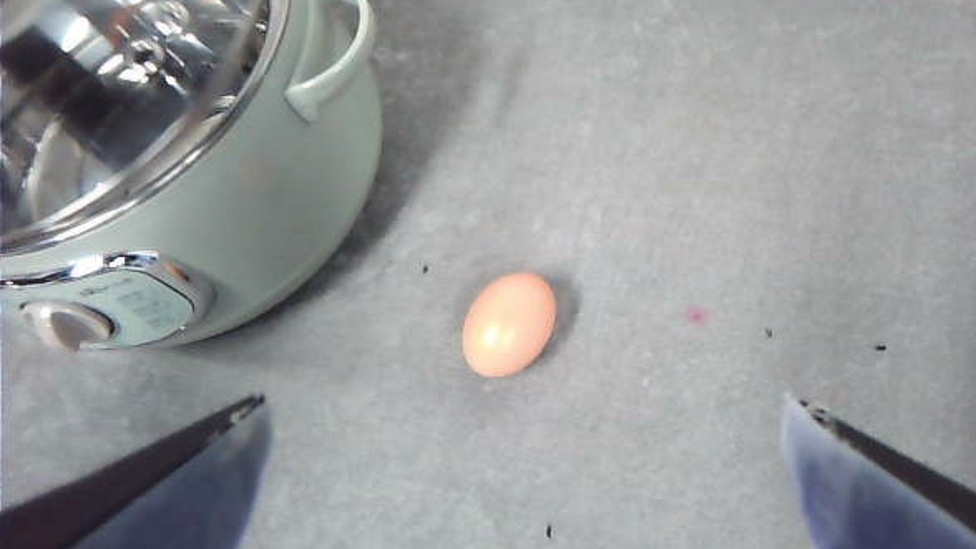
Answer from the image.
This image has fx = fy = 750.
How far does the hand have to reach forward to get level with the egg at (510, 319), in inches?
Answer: Around 9.3 inches.
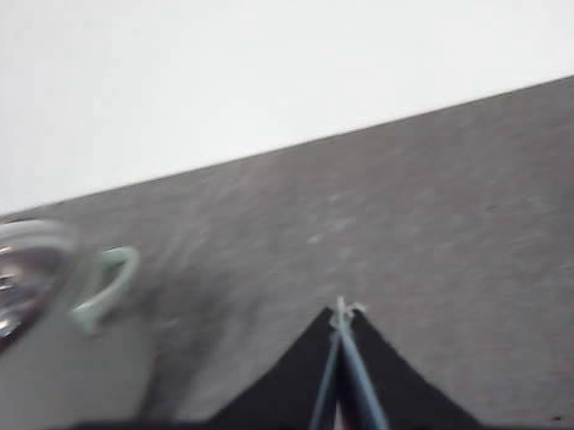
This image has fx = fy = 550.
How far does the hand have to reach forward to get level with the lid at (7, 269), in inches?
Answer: Around 12.0 inches.
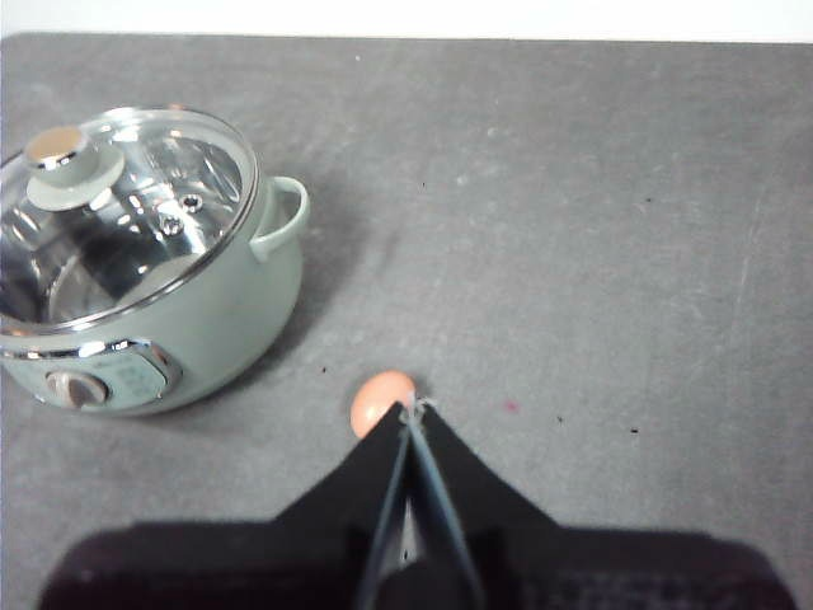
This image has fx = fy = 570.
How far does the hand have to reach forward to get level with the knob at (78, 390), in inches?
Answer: Around 9.4 inches.
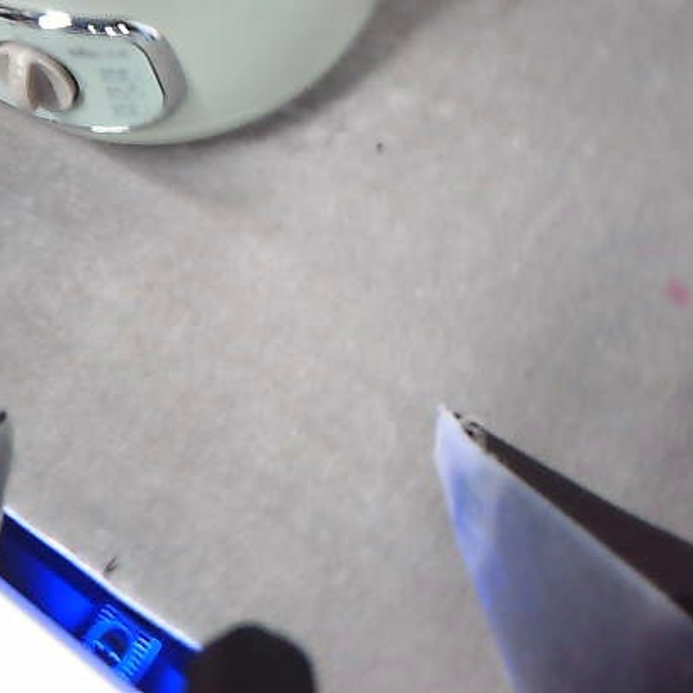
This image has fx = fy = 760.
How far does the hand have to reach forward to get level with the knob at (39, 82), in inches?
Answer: Around 9.6 inches.
